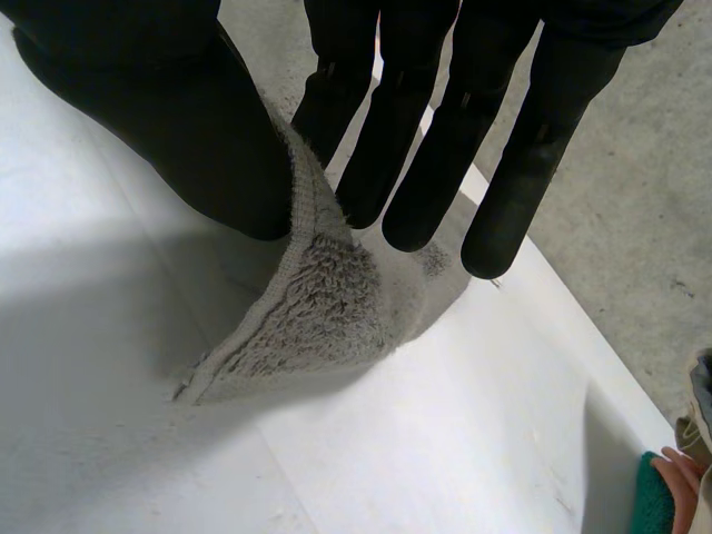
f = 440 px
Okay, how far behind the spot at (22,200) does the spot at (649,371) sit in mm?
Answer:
424 millimeters
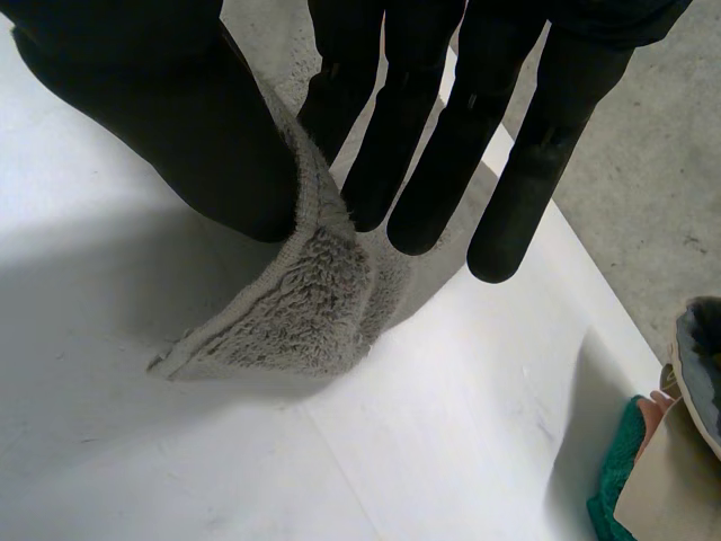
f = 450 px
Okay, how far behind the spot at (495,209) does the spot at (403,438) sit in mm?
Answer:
78 millimeters
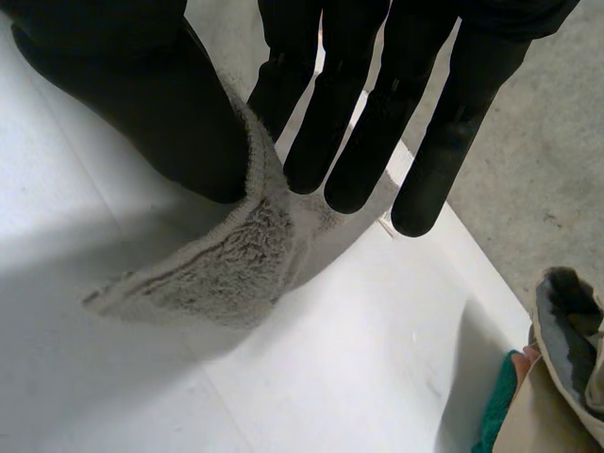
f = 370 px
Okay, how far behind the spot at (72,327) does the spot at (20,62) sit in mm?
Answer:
55 millimeters
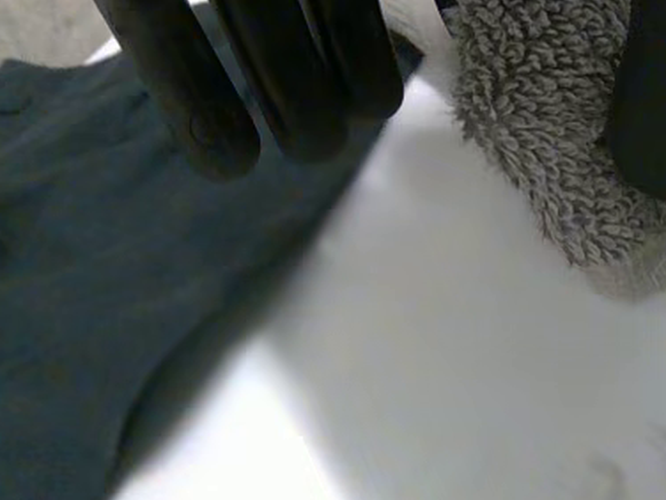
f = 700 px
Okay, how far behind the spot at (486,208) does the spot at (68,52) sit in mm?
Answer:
434 millimeters
